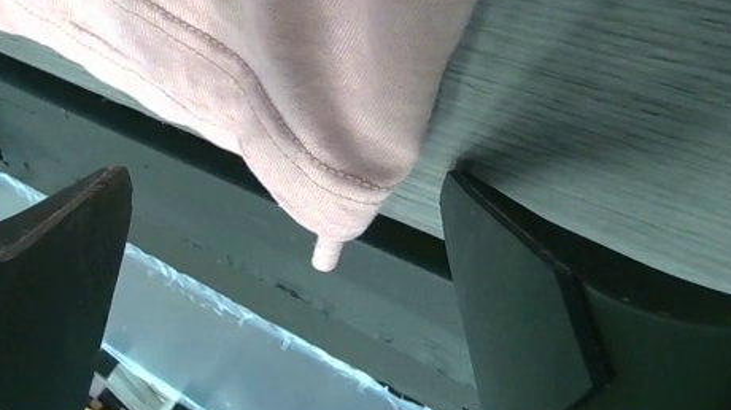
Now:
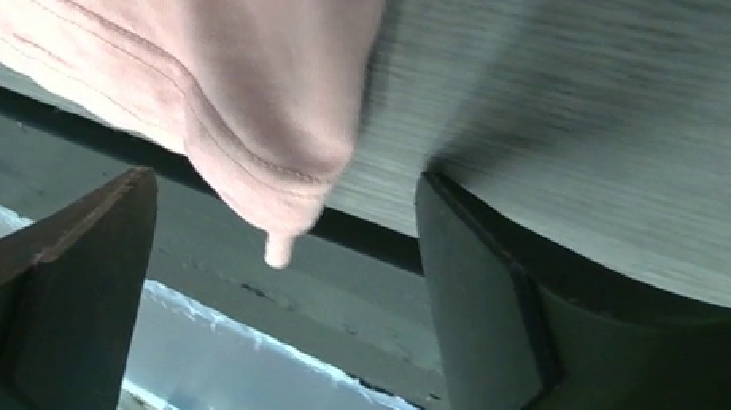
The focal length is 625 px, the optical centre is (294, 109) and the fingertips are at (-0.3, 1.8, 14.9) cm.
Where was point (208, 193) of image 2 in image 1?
[258, 192]
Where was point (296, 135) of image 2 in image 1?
[361, 141]
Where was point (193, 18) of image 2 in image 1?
[264, 16]
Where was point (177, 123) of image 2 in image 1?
[233, 120]
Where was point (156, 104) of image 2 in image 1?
[212, 100]
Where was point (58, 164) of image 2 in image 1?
[98, 152]
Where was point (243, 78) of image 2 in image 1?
[311, 80]
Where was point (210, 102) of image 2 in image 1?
[272, 102]
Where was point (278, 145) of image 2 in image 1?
[341, 150]
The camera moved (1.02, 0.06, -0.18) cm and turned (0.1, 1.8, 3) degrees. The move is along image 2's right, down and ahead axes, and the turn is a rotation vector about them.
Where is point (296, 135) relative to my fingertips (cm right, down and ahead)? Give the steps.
Same point in image 1: (361, 141)
Lens distortion: small
Corrected for the turn = (361, 141) rotated by (-0.1, -1.8, -3) degrees = (343, 139)
Disparity in x = 343 - 296 = 47 px
Pixels from centre = 343 - 294 = 49 px
Depth = (focal length · move right - pixels from centre · move ahead) / disparity = (625 · 1.02 - 49 · (-0.18)) / 47 = (637.5 - (-8.82)) / 47 = 646.32 / 47 = 13.8 cm
Right of the camera = (x - centre x) · depth / focal length = (296 - 294) · 13.8 / 625 = 0.0 cm
Down from the camera = (y - centre y) · depth / focal length = (135 - 109) · 13.8 / 625 = 0.6 cm
From the fingertips = (right, down, depth) - fingertips = (0.0, 0.6, 13.8) - (-0.3, 1.8, 14.9) = (0.3, -1.2, -1.1) cm
Between the fingers? maybe
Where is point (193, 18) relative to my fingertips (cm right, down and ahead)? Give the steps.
Same point in image 1: (264, 16)
Lens distortion: small
Corrected for the turn = (264, 16) rotated by (-0.1, -1.8, -3) degrees = (239, 19)
Disparity in x = 239 - 193 = 46 px
Pixels from centre = 239 - 294 = -55 px
Depth = (focal length · move right - pixels from centre · move ahead) / disparity = (625 · 1.02 - (-55) · (-0.18)) / 46 = (637.5 - 9.9) / 46 = 627.6 / 46 = 13.6 cm
Right of the camera = (x - centre x) · depth / focal length = (193 - 294) · 13.6 / 625 = -2.2 cm
Down from the camera = (y - centre y) · depth / focal length = (18 - 109) · 13.6 / 625 = -2.0 cm
From the fingertips = (right, down, depth) - fingertips = (-2.2, -2.0, 13.6) - (-0.3, 1.8, 14.9) = (-1.9, -3.8, -1.3) cm
Between the fingers? no
